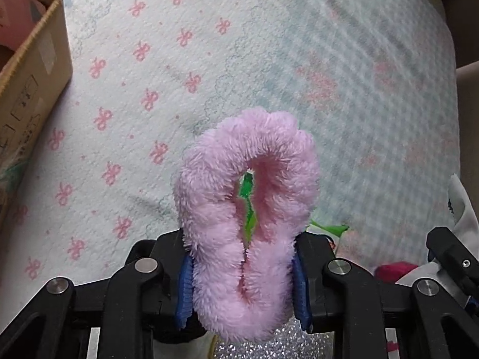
Query: Looking at the picture, what's the actual width of the fluffy pink scrunchie?
Result: 3.8 centimeters
Query: Camera distance of the fluffy pink scrunchie?
Result: 8.6 centimeters
